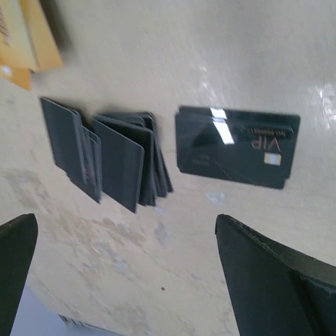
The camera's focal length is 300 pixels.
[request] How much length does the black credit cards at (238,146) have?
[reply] about 8.8 centimetres
